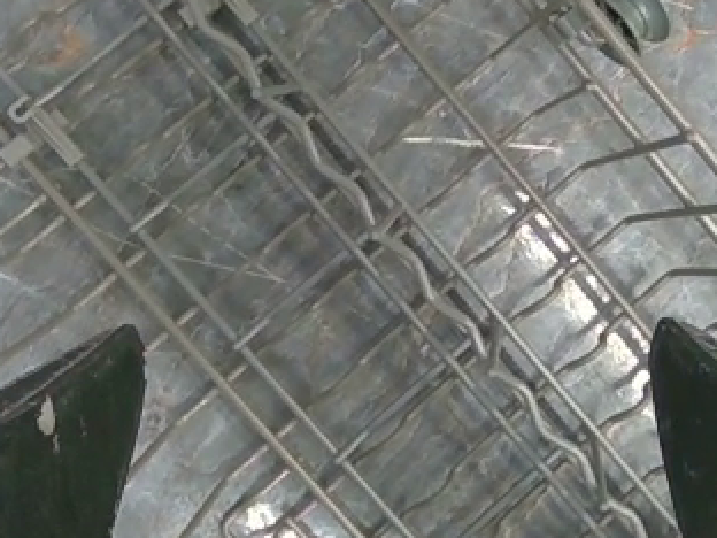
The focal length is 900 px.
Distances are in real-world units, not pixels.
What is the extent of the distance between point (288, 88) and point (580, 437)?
0.19 m

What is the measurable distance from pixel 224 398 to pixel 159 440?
0.03 m

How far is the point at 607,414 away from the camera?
0.38m

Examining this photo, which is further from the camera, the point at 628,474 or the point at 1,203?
the point at 628,474

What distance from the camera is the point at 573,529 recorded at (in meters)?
0.37

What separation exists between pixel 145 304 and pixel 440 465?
0.437ft

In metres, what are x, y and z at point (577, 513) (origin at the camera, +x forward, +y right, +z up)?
(0.374, 0.091, -0.102)

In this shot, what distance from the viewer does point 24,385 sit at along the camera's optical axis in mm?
118

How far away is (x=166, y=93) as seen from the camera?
1.162 ft

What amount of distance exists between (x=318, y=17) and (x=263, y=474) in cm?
18.3

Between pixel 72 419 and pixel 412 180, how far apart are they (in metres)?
0.26

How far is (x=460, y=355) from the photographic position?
1.214ft

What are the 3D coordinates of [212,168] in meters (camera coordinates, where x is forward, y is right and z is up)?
(0.356, -0.057, 0.039)

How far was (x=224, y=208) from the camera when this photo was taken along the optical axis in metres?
0.36

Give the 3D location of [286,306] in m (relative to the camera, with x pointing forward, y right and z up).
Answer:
(0.360, -0.028, -0.015)

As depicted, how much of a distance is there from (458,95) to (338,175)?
60 millimetres

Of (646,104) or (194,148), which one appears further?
(646,104)

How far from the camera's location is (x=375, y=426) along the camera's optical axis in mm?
363

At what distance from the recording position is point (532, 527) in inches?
14.64

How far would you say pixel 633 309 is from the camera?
14.92 inches
